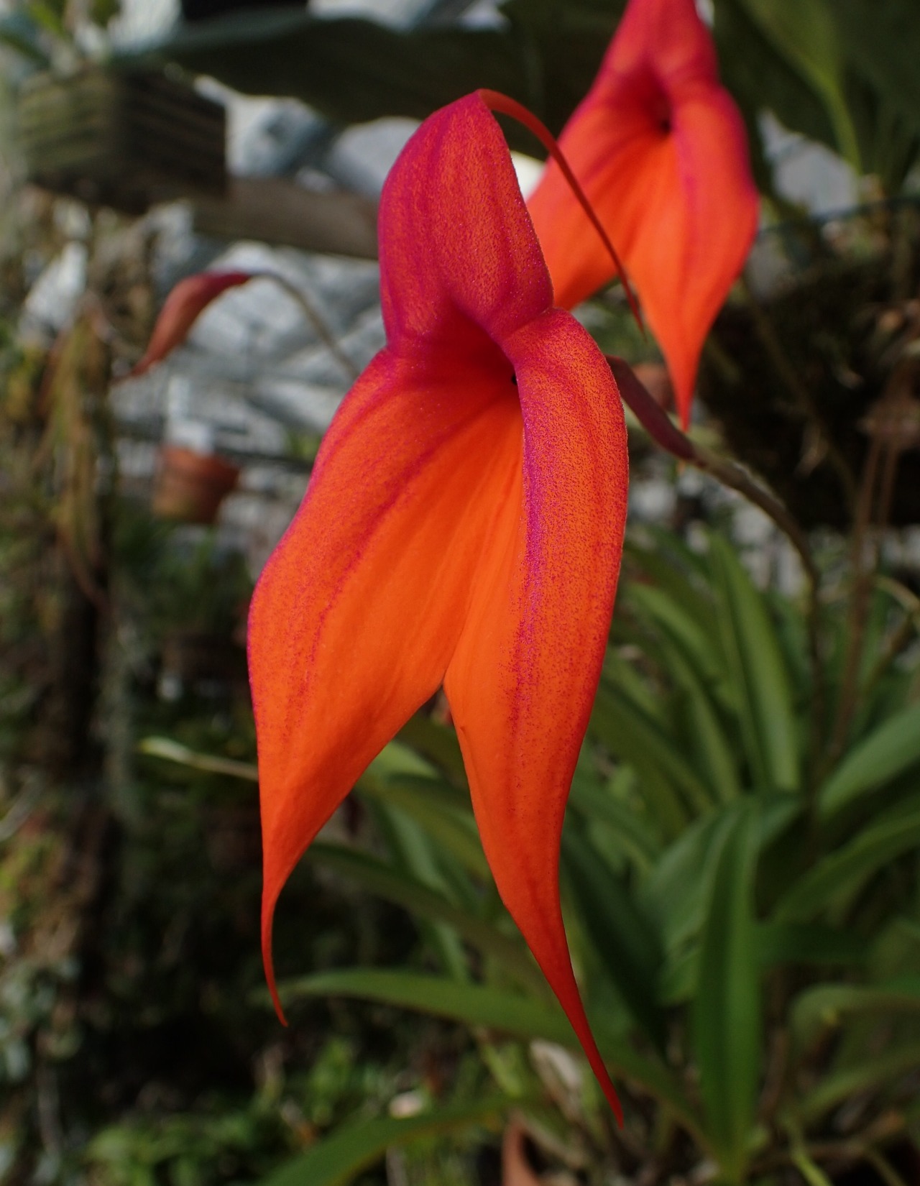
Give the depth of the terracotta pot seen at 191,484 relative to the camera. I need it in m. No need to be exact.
0.80 metres
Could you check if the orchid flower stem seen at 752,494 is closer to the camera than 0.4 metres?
yes
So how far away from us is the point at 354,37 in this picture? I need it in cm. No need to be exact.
46 centimetres
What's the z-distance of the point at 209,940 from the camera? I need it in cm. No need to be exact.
79 centimetres
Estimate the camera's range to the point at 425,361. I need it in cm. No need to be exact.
15 centimetres
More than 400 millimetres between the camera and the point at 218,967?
yes
